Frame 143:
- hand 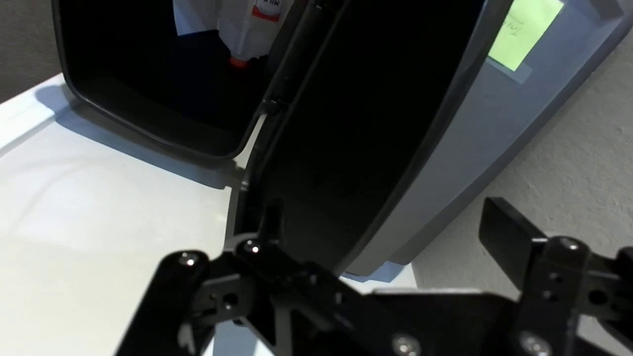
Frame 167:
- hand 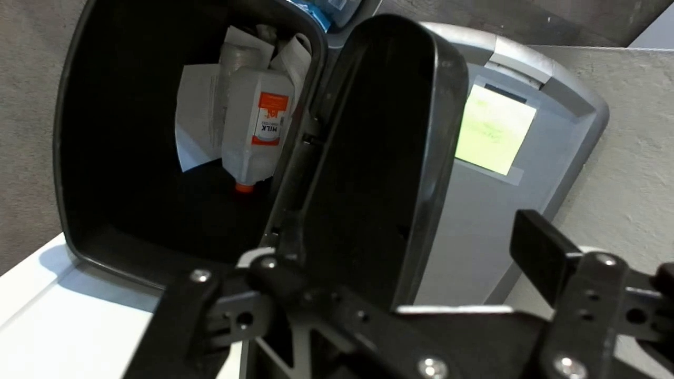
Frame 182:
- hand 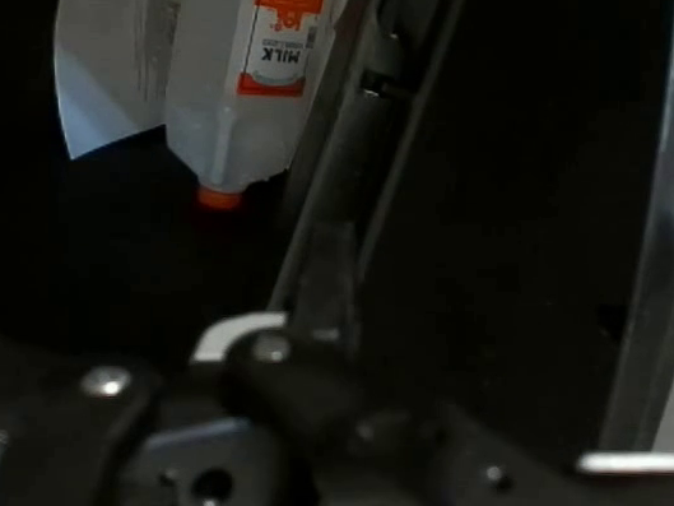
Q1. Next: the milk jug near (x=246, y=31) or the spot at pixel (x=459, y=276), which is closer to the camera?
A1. the spot at pixel (x=459, y=276)

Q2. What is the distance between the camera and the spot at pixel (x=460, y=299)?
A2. 36.5cm

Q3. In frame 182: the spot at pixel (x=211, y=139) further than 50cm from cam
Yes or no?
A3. yes

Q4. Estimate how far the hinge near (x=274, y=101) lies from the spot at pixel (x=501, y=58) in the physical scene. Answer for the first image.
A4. 27.2cm

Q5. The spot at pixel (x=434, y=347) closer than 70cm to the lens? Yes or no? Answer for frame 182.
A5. yes

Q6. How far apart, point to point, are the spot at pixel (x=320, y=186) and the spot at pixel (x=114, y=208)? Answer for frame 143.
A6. 28.5cm

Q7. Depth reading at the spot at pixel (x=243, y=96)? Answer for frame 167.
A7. 73.7cm

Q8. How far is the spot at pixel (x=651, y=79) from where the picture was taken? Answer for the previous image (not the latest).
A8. 45.1cm

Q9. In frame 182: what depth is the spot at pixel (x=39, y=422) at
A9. 10.6cm

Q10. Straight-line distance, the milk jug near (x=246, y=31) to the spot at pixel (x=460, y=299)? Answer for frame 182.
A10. 43.2cm

